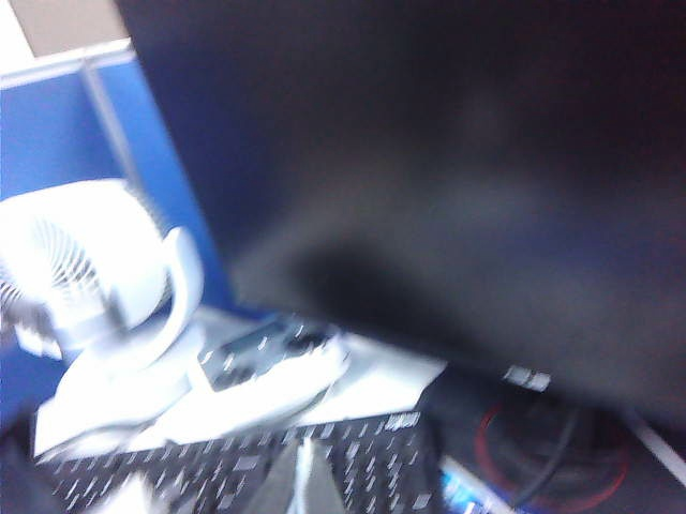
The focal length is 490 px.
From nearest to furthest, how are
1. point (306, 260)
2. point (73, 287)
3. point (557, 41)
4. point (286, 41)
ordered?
point (557, 41)
point (286, 41)
point (306, 260)
point (73, 287)

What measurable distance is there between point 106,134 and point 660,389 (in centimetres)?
77.8

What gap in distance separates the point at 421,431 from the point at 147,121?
1.839 ft

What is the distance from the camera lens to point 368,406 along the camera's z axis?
0.532m

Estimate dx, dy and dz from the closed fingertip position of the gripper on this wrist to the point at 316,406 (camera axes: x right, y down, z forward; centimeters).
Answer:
(-2.7, 13.2, 45.0)

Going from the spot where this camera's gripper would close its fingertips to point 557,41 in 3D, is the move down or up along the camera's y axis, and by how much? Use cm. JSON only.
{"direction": "up", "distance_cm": 13.3}

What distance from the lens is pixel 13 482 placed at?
0.510 m

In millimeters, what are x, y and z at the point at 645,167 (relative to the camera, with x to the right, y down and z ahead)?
(136, -40, 225)

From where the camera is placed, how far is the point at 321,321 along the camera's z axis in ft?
1.486

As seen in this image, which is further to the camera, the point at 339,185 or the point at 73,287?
the point at 73,287

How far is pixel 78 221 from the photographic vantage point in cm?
54.9

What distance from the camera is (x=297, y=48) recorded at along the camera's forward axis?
0.302m

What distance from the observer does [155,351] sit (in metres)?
0.662

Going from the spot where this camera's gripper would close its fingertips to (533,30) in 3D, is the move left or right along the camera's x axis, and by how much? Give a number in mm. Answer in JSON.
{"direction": "right", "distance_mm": 92}

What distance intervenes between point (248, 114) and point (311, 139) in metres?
0.058

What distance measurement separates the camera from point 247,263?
1.542 feet

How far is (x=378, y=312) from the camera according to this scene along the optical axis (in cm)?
39.4

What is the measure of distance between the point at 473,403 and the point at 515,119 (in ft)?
1.063

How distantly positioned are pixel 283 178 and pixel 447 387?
0.937ft

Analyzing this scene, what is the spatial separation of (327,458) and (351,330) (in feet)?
0.406

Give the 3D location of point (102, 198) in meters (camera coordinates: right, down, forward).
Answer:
(-0.298, -0.069, 0.591)

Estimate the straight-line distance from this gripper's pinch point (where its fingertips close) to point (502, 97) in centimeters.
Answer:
20.8

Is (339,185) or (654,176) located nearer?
(654,176)

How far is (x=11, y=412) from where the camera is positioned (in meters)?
0.683

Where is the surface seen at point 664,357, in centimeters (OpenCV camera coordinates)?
(17.4, 5.6, 27.0)

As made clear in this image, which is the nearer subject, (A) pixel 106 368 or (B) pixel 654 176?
(B) pixel 654 176

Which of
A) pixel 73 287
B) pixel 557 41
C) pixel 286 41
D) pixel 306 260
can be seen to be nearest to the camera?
pixel 557 41
